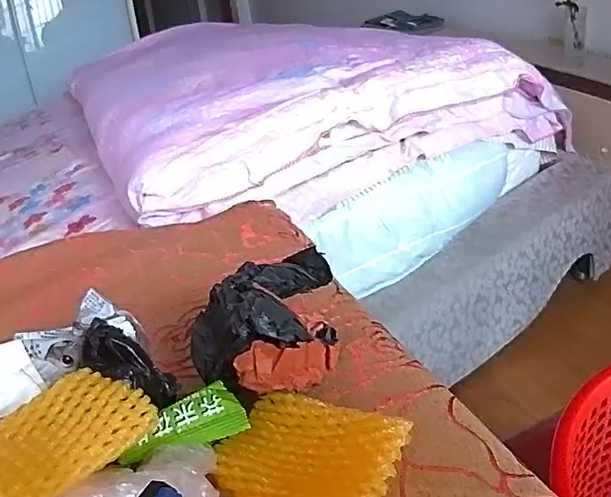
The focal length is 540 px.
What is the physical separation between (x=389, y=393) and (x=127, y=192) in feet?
1.920

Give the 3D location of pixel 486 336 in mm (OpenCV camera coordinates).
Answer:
(345, 164, 987)

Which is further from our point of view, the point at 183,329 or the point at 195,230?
the point at 195,230

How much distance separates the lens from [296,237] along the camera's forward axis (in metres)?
0.440

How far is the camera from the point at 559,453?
25.7cm

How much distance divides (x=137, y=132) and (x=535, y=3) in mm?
1840

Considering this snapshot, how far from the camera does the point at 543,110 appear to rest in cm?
105.7

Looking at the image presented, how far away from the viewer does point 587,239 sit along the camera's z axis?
3.517 ft

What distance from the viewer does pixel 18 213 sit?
990mm

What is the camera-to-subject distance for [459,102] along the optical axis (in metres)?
0.932

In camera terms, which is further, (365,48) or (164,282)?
(365,48)

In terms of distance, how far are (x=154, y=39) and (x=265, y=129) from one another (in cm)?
148.4

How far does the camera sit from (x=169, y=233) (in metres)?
0.454

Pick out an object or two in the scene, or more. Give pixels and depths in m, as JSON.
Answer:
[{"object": "bed", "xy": [309, 110], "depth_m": 0.814}, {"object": "green wrapper", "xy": [195, 421], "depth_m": 0.222}]

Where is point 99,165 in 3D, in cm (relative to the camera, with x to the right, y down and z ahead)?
(-44.0, -18.8, 109.1)

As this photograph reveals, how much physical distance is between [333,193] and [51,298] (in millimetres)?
513

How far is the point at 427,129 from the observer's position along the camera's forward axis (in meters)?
0.904

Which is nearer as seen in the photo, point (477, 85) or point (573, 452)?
point (573, 452)
